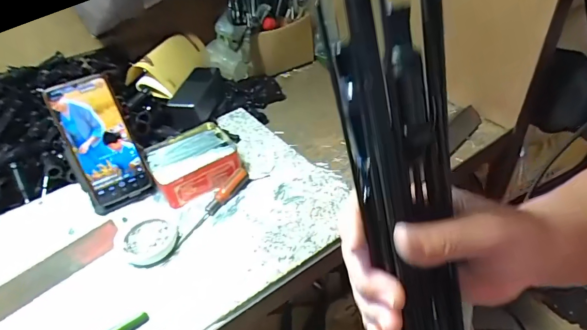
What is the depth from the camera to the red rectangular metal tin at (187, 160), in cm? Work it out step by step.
Opposite edges: (156, 183), (236, 143)
Physical size across the line of sight: about 13.3 cm
Size in the image = sqrt((236 - 156)^2 + (183 - 143)^2) = 89 px
Focal length: about 380 px
Distance = focal length * physical size / size in the image = 380 * 13.3 / 89 = 56.8 cm
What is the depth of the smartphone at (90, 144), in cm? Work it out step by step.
Opposite edges: (70, 80), (125, 205)
Physical size across the line of sight: about 18.4 cm
Size in the image = sqrt((125 - 70)^2 + (205 - 80)^2) = 137 px
Distance = focal length * physical size / size in the image = 380 * 18.4 / 137 = 51.0 cm
